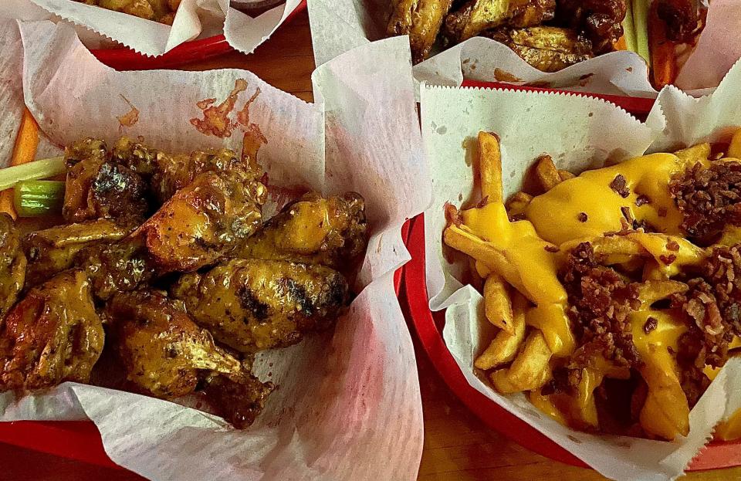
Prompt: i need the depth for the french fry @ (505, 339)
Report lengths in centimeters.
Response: 41.2

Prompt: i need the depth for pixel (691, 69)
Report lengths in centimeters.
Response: 52.4

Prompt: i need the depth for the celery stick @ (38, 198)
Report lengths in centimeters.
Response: 44.4

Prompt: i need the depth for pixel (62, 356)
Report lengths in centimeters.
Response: 37.6

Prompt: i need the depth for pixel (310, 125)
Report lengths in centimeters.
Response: 43.9

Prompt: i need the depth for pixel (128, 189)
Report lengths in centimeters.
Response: 42.5

